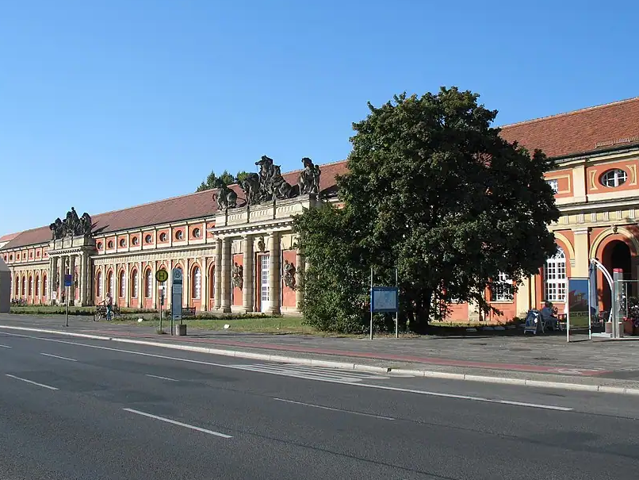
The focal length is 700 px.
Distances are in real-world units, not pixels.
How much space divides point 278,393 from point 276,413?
8.33 ft

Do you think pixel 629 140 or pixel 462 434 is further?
pixel 629 140

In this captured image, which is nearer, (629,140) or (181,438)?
(181,438)

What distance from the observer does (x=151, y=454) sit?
7954 millimetres

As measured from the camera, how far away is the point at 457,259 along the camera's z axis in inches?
1113

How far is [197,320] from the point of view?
50523 millimetres

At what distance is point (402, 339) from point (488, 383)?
1326cm

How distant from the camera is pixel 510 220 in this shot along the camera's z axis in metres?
28.1

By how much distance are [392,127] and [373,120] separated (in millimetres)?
1451

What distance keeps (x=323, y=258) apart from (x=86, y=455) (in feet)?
79.1

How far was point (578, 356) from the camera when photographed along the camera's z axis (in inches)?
794

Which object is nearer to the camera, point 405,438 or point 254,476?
point 254,476

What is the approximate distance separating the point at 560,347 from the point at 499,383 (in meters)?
8.68

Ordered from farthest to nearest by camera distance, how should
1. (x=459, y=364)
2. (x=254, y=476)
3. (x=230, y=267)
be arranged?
(x=230, y=267), (x=459, y=364), (x=254, y=476)

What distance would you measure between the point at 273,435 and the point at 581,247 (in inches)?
1244

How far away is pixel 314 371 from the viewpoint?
1784 cm

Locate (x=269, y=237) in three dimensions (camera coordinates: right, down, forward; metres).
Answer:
(-3.98, -0.19, 55.79)

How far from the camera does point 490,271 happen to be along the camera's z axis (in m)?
28.1

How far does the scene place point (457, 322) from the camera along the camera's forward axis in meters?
41.3

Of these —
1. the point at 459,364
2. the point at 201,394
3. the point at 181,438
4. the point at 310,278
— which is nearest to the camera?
the point at 181,438

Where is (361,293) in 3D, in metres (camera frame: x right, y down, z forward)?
(1.88, 2.40, 31.50)

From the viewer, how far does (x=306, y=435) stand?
29.5 ft

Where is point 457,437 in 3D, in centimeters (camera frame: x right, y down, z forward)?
(176, 251, 890)
